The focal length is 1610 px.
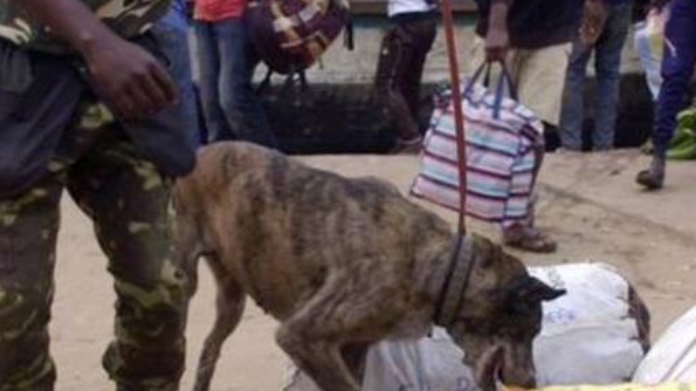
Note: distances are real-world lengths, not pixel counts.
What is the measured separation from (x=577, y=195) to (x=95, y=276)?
9.54 feet

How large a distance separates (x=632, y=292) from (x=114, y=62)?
6.22ft

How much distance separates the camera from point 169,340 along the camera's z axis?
12.8 ft

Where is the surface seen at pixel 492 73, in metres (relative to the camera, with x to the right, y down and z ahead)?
(0.68, -0.57, 7.54)

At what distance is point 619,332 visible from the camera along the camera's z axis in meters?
4.30

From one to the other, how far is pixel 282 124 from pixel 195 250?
27.6 ft

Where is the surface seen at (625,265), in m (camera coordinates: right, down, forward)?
(1.15, 0.29, 6.64)

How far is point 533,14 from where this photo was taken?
8033 millimetres

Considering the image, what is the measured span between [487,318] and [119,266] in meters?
0.92

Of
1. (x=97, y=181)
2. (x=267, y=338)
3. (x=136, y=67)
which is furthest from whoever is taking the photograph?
(x=267, y=338)

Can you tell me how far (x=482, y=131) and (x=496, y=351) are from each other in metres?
2.65

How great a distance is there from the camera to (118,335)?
395 centimetres

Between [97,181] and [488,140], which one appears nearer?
[97,181]

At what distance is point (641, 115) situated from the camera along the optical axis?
539 inches

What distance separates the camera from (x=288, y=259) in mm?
4191

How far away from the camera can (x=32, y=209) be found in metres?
3.63

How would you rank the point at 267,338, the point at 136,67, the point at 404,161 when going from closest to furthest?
the point at 136,67 → the point at 267,338 → the point at 404,161

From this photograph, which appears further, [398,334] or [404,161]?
[404,161]

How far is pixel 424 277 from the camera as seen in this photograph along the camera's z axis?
13.3 ft

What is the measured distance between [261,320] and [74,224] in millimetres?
1861

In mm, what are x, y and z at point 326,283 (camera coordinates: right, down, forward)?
(-53, 221, 4072)

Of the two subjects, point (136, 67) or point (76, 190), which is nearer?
point (136, 67)

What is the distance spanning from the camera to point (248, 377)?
5020 mm
